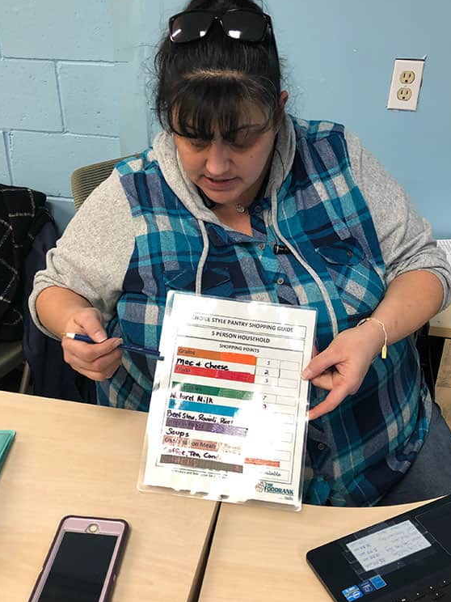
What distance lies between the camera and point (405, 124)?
5.47 feet

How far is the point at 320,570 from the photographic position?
689 mm

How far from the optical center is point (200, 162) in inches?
36.7

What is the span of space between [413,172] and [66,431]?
51.8 inches

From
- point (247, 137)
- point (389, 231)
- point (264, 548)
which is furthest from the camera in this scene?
point (389, 231)

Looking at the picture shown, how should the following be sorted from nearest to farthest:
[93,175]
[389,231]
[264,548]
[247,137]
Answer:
[264,548], [247,137], [389,231], [93,175]

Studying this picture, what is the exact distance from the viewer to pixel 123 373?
41.8 inches

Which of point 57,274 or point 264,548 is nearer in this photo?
point 264,548

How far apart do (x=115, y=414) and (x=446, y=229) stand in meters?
1.31

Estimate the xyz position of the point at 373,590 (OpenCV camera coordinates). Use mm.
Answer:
(174, 339, 655)

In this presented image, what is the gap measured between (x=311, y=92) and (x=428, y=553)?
136 centimetres

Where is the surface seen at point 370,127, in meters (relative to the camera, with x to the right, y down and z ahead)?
(0.43, -0.51, 1.69)

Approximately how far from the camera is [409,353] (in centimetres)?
114

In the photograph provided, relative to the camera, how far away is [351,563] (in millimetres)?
692

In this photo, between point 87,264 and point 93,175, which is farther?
point 93,175

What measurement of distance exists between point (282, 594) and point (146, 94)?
1280 mm

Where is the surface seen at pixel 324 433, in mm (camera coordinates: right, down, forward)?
(177, 236, 1004)

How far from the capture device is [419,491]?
1.06 m

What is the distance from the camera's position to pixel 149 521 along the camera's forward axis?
0.75m

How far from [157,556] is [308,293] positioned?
50 cm

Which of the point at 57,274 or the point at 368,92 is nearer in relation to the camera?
the point at 57,274

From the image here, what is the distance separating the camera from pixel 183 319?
82 centimetres

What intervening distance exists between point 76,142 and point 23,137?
0.17m
